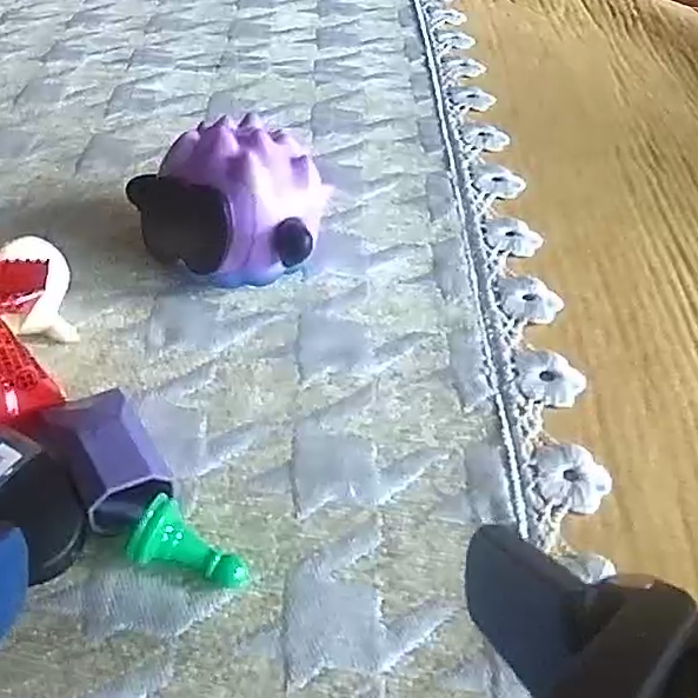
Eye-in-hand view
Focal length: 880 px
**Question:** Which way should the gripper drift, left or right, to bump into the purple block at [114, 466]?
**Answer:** Left

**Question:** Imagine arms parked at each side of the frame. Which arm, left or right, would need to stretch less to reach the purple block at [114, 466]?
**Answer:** Left

